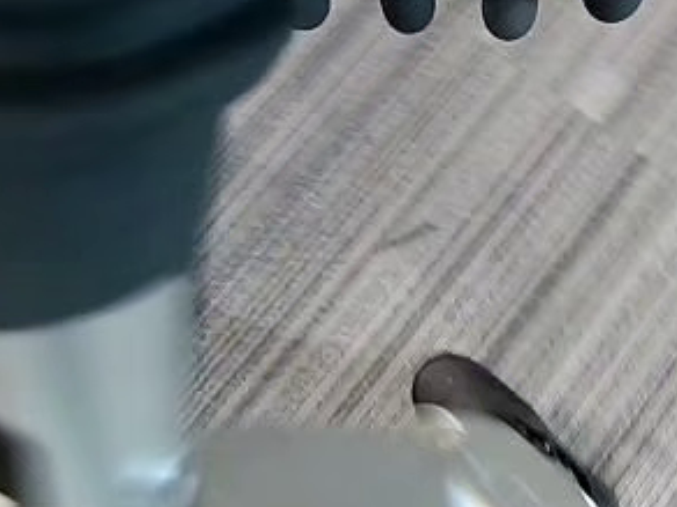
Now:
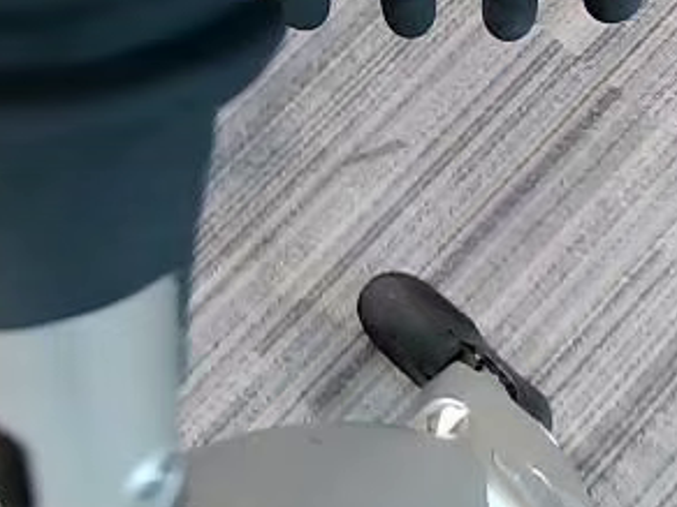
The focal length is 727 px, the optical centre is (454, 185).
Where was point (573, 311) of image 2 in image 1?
[627, 390]
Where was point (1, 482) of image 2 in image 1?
on the gripper
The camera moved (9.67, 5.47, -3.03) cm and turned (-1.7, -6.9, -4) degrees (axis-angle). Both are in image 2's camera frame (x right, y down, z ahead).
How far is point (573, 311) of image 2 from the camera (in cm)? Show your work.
In image 1: (627, 390)
Lens distortion: small
Corrected for the turn = (627, 390) rotated by (1.7, 6.9, 4) degrees = (706, 389)
Shift in x = 706 - 573 = 133 px
Pixels from centre = 706 - 454 = 252 px
Depth = (focal length * move right - pixels from centre * move ahead) / shift = (727 * 9.67 - 252 * (-3.03)) / 133 = (7030.09 - (-763.56)) / 133 = 7793.65 / 133 = 58.6 cm
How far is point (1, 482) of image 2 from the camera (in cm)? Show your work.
In image 1: it moves with the camera, so can't triangulate
Depth by eye ≈ 6.5 cm
